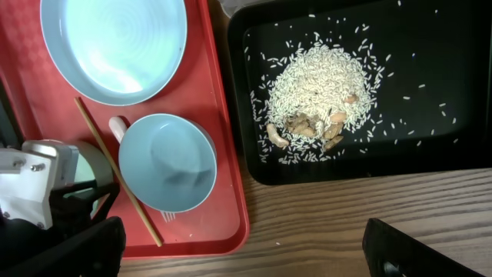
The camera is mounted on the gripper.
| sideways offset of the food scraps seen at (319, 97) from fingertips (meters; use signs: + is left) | -0.082 |
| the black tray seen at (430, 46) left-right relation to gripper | right |
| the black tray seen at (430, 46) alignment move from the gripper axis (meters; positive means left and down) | [-0.192, -0.051] |
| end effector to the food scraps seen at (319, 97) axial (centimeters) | 19.8 |
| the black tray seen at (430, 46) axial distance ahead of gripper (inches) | 7.9 |
